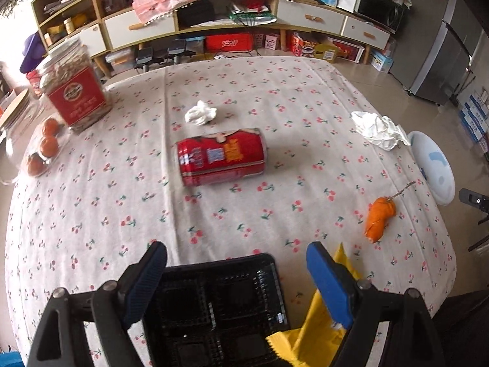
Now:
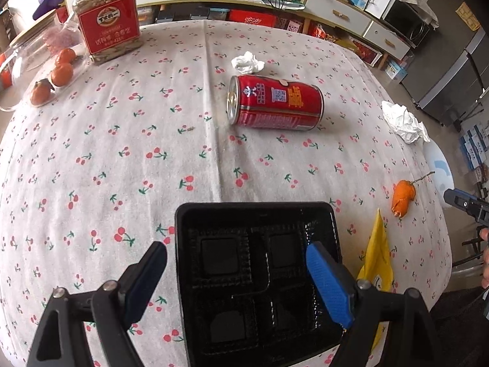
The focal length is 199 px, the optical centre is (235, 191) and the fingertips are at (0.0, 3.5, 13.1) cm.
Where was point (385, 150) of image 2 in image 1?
[358, 167]
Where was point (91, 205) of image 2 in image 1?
[87, 266]
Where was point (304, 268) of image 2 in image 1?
[256, 310]
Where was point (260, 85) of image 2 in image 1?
[197, 149]
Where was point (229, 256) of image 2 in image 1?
[189, 303]
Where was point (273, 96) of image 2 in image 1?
[210, 157]
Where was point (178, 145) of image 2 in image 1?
[144, 212]
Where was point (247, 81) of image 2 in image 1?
[185, 147]
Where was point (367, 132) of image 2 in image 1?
[335, 154]
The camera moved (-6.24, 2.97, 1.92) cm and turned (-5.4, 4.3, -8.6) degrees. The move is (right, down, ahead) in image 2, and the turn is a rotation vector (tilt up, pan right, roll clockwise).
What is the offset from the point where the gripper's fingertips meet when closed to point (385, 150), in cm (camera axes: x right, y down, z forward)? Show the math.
In image 1: (358, 167)
Lens distortion: too large to triangulate
Depth ≈ 22.6 cm
Right of the camera ≈ 21.9 cm
Down from the camera ≈ -6.1 cm
Offset = (right, down, depth) - fingertips = (21.9, -6.1, 22.6) - (0.0, 3.5, 13.1) = (21.9, -9.6, 9.5) cm
Between the fingers? no
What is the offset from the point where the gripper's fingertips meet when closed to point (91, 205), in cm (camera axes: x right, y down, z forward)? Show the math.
In image 1: (87, 266)
Lens distortion: too large to triangulate
Depth ≈ 13.8 cm
Right of the camera ≈ -12.5 cm
Down from the camera ≈ 1.2 cm
Offset = (right, down, depth) - fingertips = (-12.5, 1.2, 13.8) - (0.0, 3.5, 13.1) = (-12.5, -2.3, 0.7) cm
Between the fingers? no
